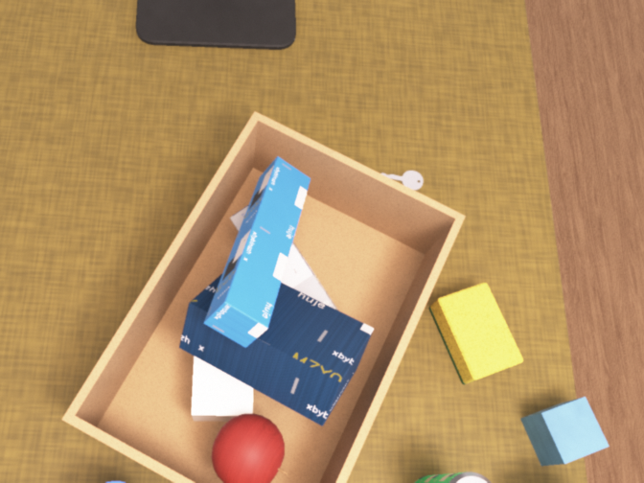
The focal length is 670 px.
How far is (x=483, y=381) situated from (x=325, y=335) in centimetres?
25.3

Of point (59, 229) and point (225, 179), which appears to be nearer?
point (225, 179)

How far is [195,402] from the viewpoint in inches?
26.95

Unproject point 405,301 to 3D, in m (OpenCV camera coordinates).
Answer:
(0.098, 0.070, 0.798)

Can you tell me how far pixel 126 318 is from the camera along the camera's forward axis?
0.650 m

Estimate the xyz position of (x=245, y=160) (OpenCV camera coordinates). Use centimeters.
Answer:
(-9.0, -9.6, 79.1)

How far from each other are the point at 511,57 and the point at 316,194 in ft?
1.214

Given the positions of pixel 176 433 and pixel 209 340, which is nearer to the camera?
pixel 209 340

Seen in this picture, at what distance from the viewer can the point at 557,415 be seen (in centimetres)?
74.6

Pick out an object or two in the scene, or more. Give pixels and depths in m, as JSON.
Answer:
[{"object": "box", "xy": [287, 353], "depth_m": 0.614}, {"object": "sponge", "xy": [474, 333], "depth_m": 0.781}, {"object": "cube", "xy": [218, 395], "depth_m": 0.691}, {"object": "key", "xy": [408, 179], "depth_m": 0.882}]

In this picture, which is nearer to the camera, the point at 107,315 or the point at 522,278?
the point at 107,315

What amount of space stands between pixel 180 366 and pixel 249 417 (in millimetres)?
134

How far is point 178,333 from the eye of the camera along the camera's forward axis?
0.769 metres

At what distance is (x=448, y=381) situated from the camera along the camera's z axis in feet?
2.620

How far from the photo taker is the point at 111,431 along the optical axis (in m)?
0.721

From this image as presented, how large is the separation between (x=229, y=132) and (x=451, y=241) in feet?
1.078

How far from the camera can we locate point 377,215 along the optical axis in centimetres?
81.5

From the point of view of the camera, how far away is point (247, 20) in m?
0.927
